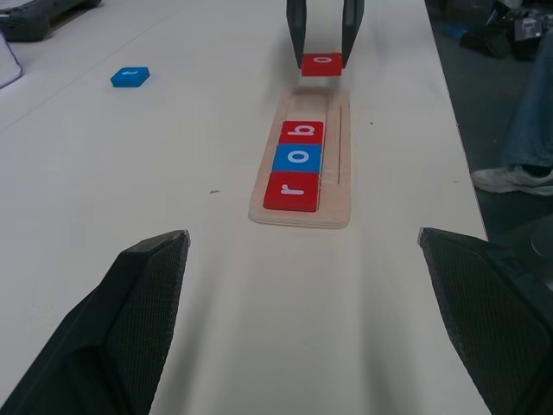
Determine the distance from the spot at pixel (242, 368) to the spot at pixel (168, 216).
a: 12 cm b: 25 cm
a: 12 cm
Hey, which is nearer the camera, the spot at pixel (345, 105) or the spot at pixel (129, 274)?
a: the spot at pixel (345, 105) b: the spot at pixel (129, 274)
b: the spot at pixel (129, 274)
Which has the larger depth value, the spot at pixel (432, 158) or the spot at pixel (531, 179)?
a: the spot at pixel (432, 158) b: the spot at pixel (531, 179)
b: the spot at pixel (531, 179)
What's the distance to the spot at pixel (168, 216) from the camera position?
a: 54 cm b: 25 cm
b: 25 cm
